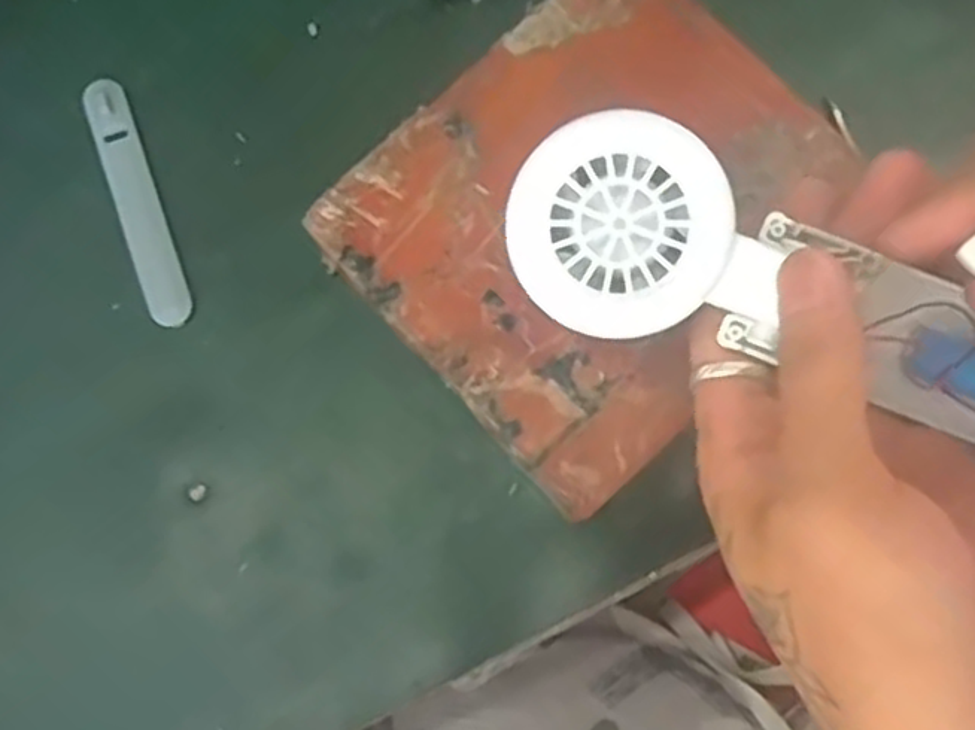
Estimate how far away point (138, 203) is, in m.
0.340
